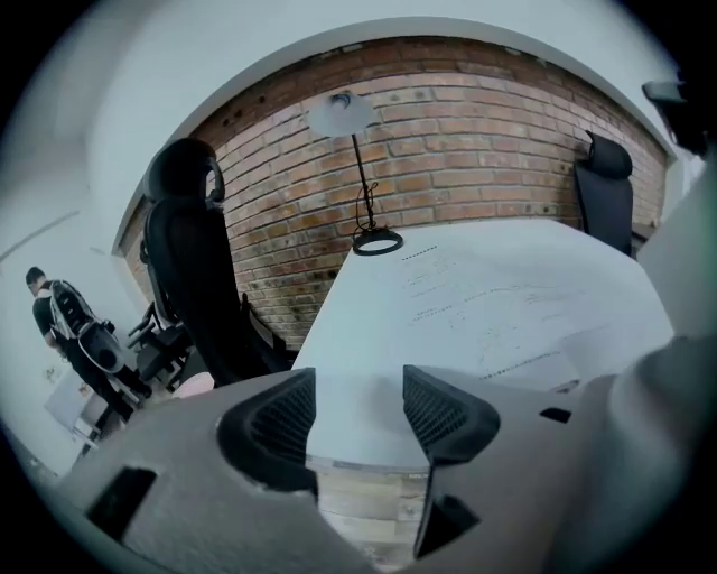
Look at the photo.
estimated 3D distance, the surface at (385, 369) to the surface at (299, 342) (centimeters) ... 99.4
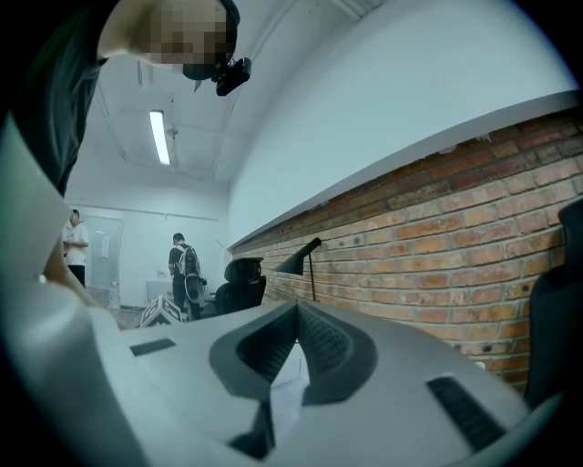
estimated 3D distance, the surface at (270, 297) to the surface at (407, 248) (centimeters) ... 120.7
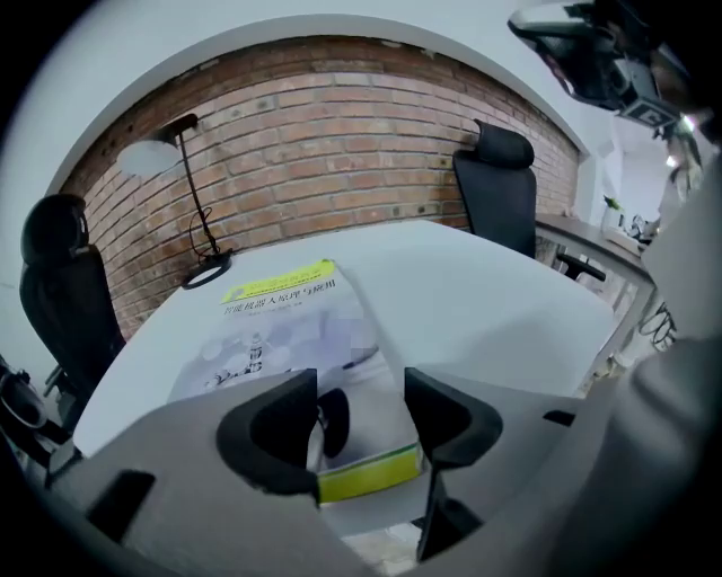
estimated 3D distance, the surface at (414, 133) to the surface at (430, 331) (centimeters) ... 67.9
